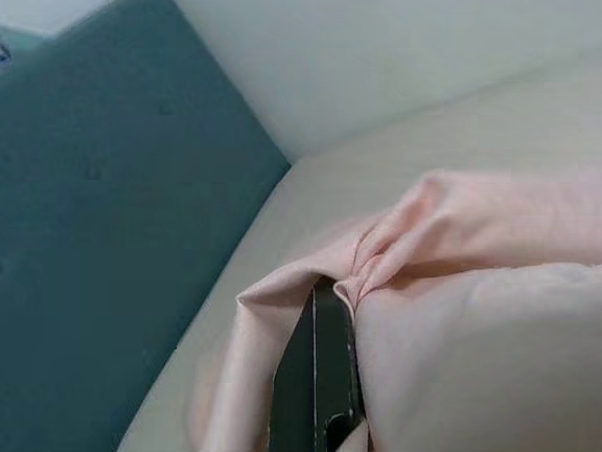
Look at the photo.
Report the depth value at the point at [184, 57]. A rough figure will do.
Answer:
about 89 centimetres
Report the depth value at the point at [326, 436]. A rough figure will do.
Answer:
about 7 centimetres
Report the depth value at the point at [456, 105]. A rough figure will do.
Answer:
about 78 centimetres
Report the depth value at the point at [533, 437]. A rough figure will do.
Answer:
about 6 centimetres
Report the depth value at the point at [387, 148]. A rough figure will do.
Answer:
about 82 centimetres
